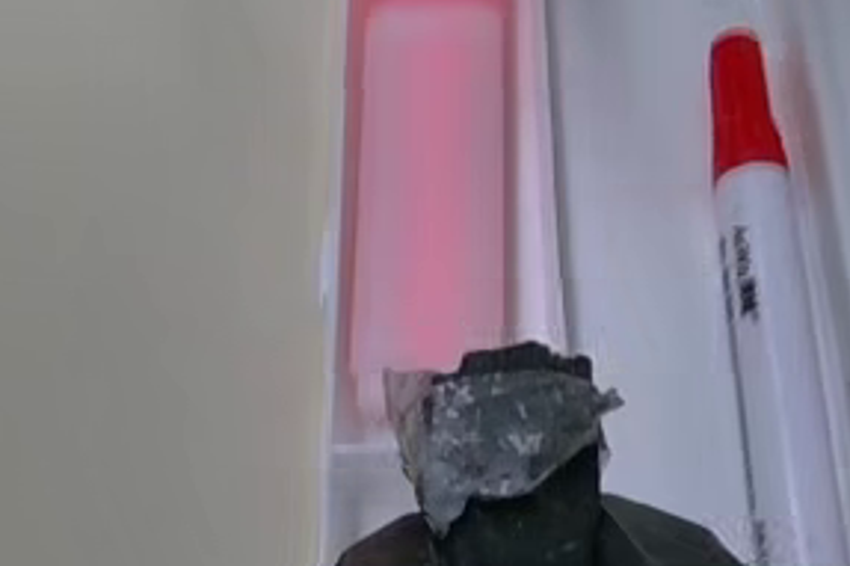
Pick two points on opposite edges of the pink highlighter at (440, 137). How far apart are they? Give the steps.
True size ≈ 2.7 cm
Endpoints: (357, 136), (508, 139)
Size in the image = √((508 - 357)² + (139 - 136)²) = 151 px
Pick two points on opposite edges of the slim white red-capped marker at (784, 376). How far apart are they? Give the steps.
True size ≈ 1.2 cm
Endpoints: (738, 384), (817, 372)
Size in the image = √((817 - 738)² + (384 - 372)²) = 80 px
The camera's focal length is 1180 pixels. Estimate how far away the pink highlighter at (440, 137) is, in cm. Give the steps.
Depth = focal length × true size / size in the image = 1180 × 2.7 / 151 = 21.1 cm
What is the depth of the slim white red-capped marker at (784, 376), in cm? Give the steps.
Depth = focal length × true size / size in the image = 1180 × 1.2 / 80 = 17.7 cm
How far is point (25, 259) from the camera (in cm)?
21.7
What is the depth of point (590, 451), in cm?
9.4
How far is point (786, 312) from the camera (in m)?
0.19
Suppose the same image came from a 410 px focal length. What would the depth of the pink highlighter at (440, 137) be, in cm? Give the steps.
Depth = focal length × true size / size in the image = 410 × 2.7 / 151 = 7.3 cm
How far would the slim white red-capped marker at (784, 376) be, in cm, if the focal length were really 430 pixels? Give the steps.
Depth = focal length × true size / size in the image = 430 × 1.2 / 80 = 6.5 cm
